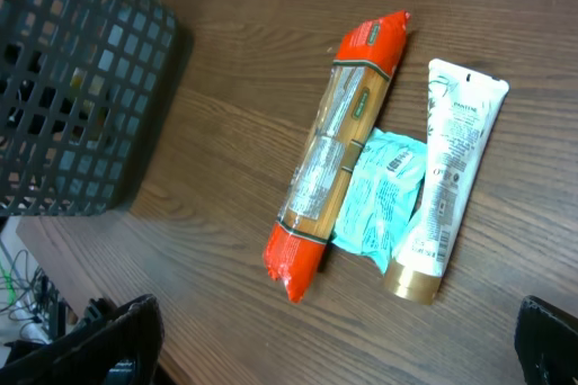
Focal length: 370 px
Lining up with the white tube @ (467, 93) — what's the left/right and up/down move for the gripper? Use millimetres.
right: 111 mm, up: 10 mm

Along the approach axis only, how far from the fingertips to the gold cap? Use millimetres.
around 168 mm

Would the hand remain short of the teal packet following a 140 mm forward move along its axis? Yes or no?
yes

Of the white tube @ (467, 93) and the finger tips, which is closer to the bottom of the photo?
the finger tips

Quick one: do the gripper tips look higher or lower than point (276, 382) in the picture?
higher

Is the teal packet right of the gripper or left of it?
right

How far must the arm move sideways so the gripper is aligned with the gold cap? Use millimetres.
right: 63 mm

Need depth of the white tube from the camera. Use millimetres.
around 315 mm

